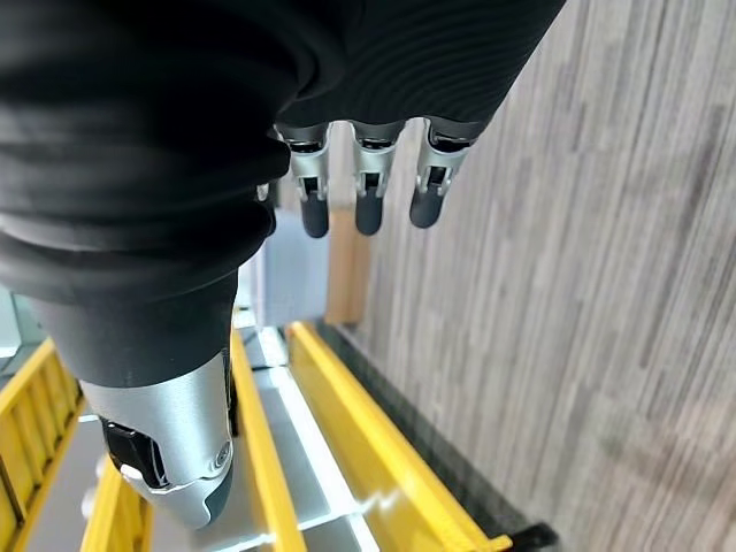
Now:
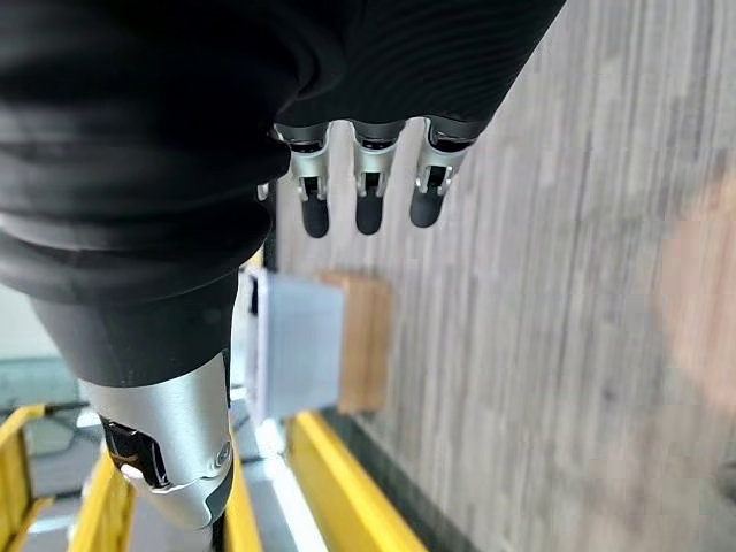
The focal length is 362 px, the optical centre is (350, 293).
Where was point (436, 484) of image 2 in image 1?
[397, 373]
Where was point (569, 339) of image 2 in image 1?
[487, 258]
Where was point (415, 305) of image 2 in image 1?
[388, 233]
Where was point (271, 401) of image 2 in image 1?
[269, 311]
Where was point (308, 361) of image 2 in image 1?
[299, 280]
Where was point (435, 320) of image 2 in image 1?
[401, 246]
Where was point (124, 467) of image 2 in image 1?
on the gripper
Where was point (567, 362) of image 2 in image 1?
[484, 275]
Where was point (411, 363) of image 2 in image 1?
[383, 283]
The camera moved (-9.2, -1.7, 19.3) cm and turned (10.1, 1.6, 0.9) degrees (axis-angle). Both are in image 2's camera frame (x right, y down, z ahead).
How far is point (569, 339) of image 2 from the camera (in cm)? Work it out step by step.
Same point in image 1: (487, 258)
Lens distortion: small
With the camera's turn undone = (487, 258) rotated by (-10.1, -1.6, -0.9) degrees = (475, 320)
Disparity in x = 475 − 569 = -94 px
Pixels from centre = 475 − 350 = 125 px
Depth = (focal length × move right − pixels from centre × move ahead) ÷ disparity = (362 × (-9.2) − 125 × 19.3) ÷ (-94) = (-3330.4 − 2412.5) ÷ (-94) = -5742.9 ÷ (-94) = 61.1 cm
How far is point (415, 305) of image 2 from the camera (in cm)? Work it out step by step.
Same point in image 1: (388, 233)
Lens distortion: small
With the camera's turn undone = (388, 233) rotated by (-10.1, -1.6, -0.9) degrees = (377, 297)
Disparity in x = 377 − 415 = -38 px
Pixels from centre = 377 − 350 = 27 px
Depth = (focal length × move right − pixels from centre × move ahead) ÷ disparity = (362 × (-9.2) − 27 × 19.3) ÷ (-38) = (-3330.4 − 521.1) ÷ (-38) = -3851.5 ÷ (-38) = 101.4 cm
